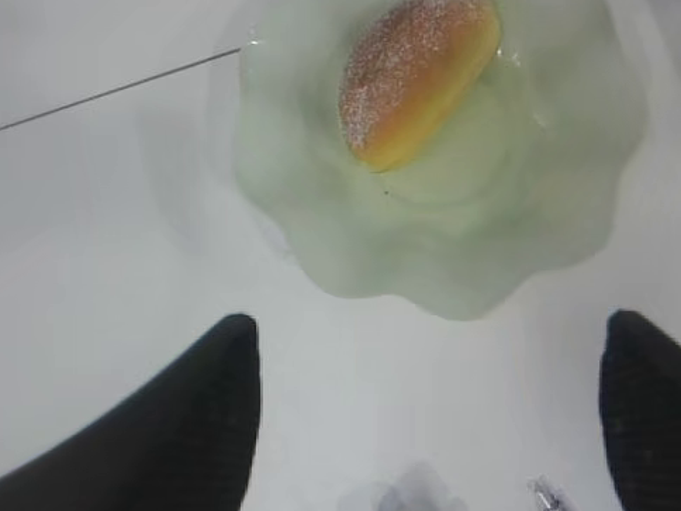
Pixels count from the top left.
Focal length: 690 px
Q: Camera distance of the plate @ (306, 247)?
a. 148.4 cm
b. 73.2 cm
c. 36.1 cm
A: c
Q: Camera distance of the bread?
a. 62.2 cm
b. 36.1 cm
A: b
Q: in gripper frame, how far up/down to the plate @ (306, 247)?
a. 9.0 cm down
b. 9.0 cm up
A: a
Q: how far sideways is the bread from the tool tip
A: 0.4 cm to the left
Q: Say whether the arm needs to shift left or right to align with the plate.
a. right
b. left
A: b
